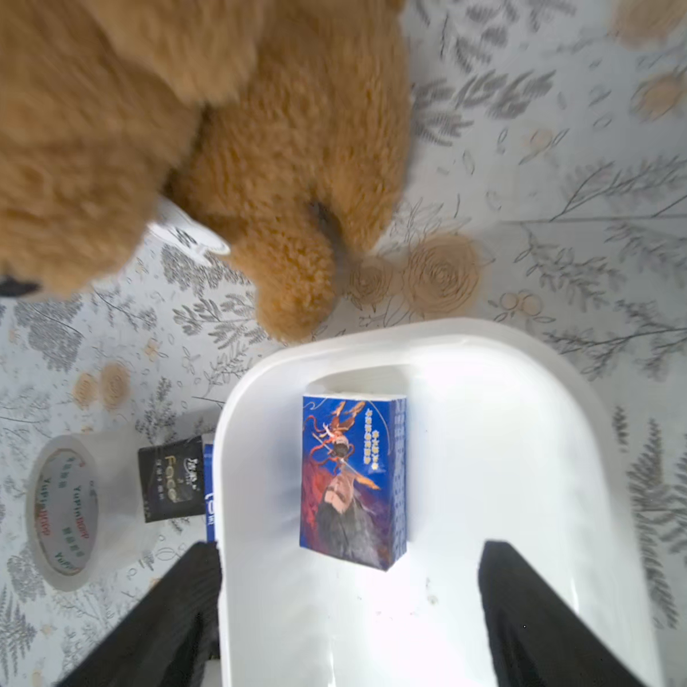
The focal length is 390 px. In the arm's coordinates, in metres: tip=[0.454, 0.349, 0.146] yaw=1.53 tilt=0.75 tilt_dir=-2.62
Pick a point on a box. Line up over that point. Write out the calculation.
Box: pixel (352, 425)
Spot straight below the gripper: (450, 485)
Gap right in the picture ≈ -0.039 m
Gap up in the picture ≈ 0.027 m
Picture right, in the arm's axes = (cos(yaw), sin(yaw)) = (cos(1.53), sin(1.53)) = (0.041, 0.999)
Picture up, in the arm's axes = (-sin(yaw), cos(yaw)) = (-0.999, 0.041)
Move = gap right × picture right + gap up × picture up = -0.039 × (0.041, 0.999) + 0.027 × (-0.999, 0.041) = (-0.029, -0.038) m
New position = tip + move = (0.454, 0.349) + (-0.029, -0.038) = (0.425, 0.311) m
Distance to move = √((-0.029)² + (-0.038)²) = 0.048 m
Lined up before moving (within 0.02 m)? 0.048 ≥ 0.02, so no
